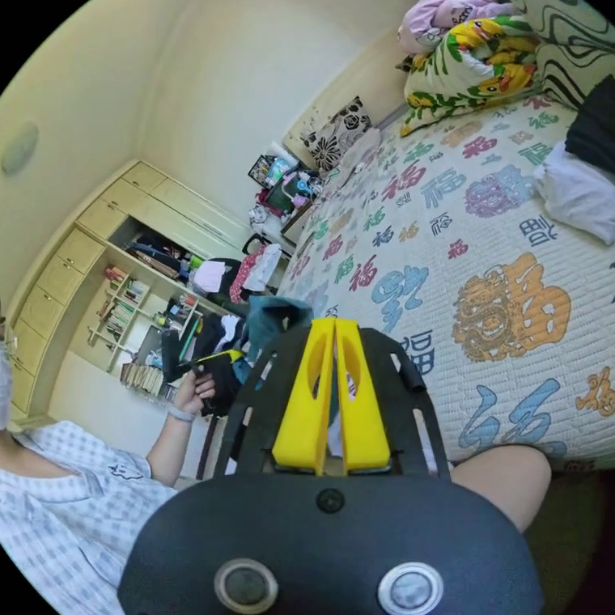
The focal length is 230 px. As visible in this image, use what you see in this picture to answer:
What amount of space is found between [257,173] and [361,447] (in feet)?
9.051

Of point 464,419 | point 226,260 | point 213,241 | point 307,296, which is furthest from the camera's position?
point 213,241

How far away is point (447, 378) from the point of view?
27.7cm

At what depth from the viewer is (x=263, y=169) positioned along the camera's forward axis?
2180 millimetres

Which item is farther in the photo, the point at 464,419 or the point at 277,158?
the point at 277,158

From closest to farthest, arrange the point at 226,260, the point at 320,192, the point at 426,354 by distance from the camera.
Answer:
the point at 426,354
the point at 320,192
the point at 226,260

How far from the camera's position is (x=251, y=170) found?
232.4cm

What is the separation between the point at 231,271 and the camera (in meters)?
2.138

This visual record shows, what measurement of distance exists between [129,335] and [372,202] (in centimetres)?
293.2

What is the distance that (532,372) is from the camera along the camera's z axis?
17.7cm

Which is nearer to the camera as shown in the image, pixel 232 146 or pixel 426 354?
pixel 426 354

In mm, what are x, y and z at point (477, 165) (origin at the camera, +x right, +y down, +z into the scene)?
(426, -384, 423)

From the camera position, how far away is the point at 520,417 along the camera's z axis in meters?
0.165

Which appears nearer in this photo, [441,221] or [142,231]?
[441,221]

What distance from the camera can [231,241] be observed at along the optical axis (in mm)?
2884

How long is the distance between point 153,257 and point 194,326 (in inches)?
36.90

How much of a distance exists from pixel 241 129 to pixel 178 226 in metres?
1.334

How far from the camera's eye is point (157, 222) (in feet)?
7.755

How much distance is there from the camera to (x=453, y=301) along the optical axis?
0.333 m

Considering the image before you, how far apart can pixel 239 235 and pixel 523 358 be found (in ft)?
10.485

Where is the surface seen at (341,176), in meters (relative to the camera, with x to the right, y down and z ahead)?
(0.215, -0.933, 1.465)

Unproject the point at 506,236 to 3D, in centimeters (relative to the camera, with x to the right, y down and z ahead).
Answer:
(33.6, -13.1, 28.6)

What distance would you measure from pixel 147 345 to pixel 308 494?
9.826 feet
